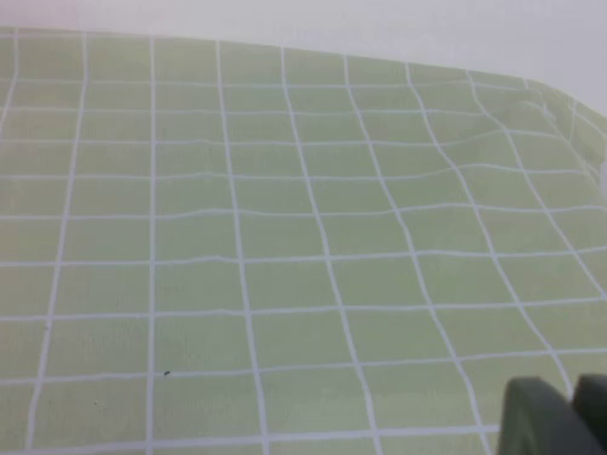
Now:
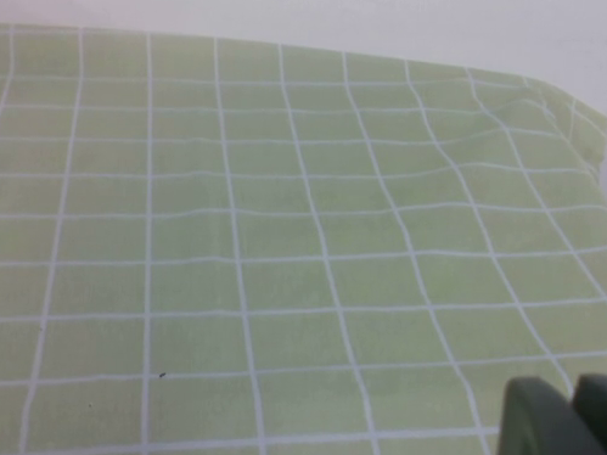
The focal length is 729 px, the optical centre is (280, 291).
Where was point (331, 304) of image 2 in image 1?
[333, 303]
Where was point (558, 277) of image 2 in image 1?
[559, 277]
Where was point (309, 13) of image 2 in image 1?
[311, 16]
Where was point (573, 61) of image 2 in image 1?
[573, 63]
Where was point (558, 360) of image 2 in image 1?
[559, 356]
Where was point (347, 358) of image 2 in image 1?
[349, 356]
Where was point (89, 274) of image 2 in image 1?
[94, 274]
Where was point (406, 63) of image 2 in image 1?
[407, 66]
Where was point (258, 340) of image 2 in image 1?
[261, 338]
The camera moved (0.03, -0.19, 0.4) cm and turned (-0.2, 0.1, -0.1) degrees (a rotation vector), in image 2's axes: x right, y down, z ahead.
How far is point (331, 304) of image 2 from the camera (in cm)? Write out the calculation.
Same point in image 1: (333, 303)
Lens distortion: small
Without the rotation = (333, 303) rotated by (0.2, -0.1, 0.1) degrees = (332, 301)
Parallax in y = 301 − 304 = -3 px, too small to triangulate
Depth by eye ≈ 38.3 cm
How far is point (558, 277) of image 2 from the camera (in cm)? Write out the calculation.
Same point in image 1: (559, 277)
Lens distortion: small
Without the rotation = (559, 277) rotated by (0.2, -0.1, 0.1) degrees = (558, 275)
Parallax in y = 275 − 277 = -2 px, too small to triangulate
Depth by eye ≈ 41.9 cm
